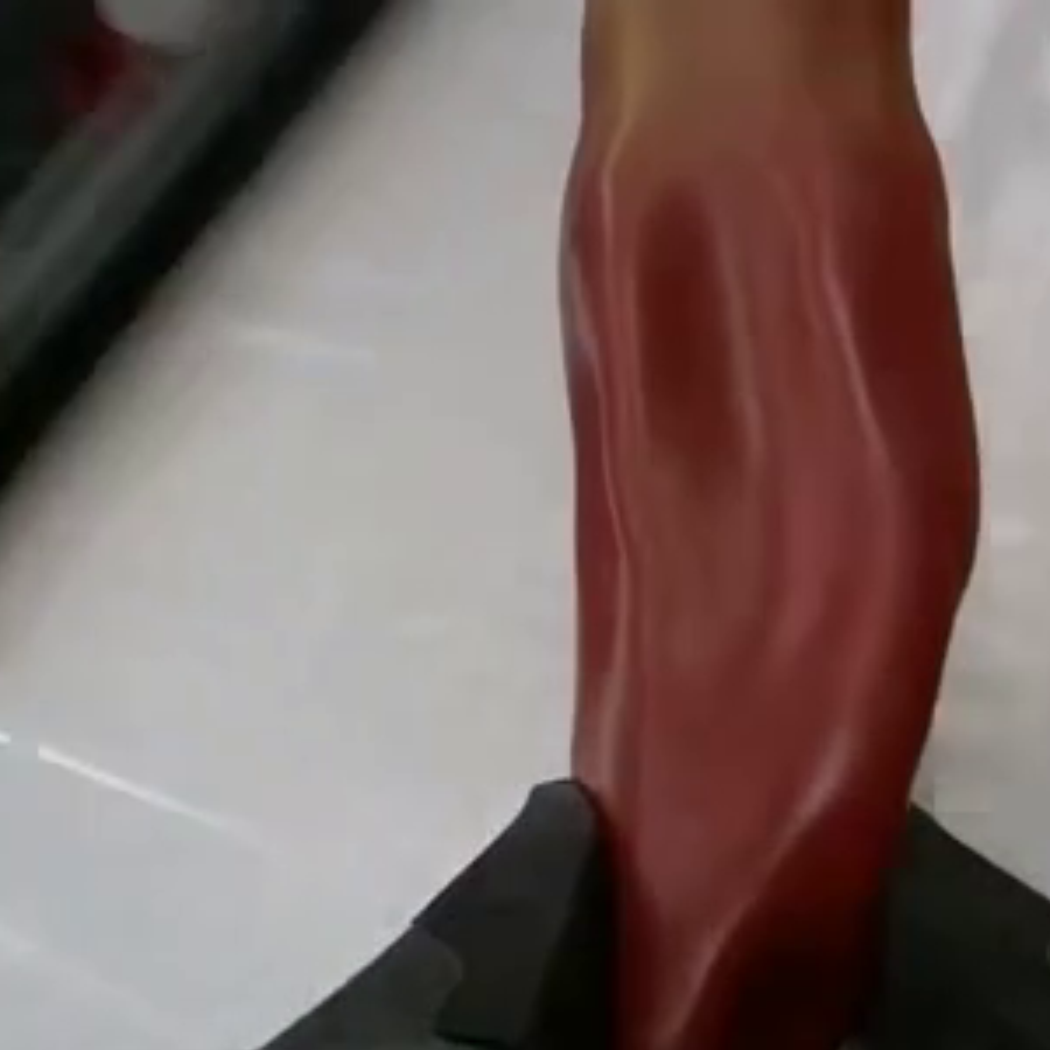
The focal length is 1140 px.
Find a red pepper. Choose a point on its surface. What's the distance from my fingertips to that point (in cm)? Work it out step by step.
Where the fingertips would meet: at (715, 839), depth ≈ 11.0 cm
Red pepper: at (757, 285), depth ≈ 10.0 cm
Ahead = object depth - fingertip depth = 10.0 - 11.0 = -1.0 cm
Right of the fingertips ≈ 0.3 cm
Down from the fingertips ≈ -5.0 cm
Straight-line distance = √(ahead² + right² + down²) = √((-1.0)² + 0.3² + (-5.0)²) = 5.1 cm
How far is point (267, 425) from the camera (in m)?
0.190
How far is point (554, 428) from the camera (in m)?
0.177
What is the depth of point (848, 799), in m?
0.085
